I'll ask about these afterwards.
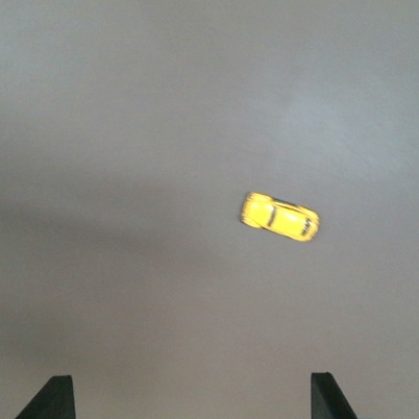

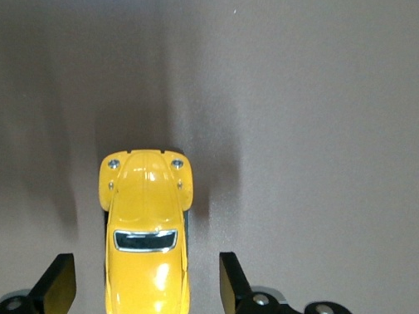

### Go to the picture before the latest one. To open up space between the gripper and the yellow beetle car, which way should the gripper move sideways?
left

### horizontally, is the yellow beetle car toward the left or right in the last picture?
left

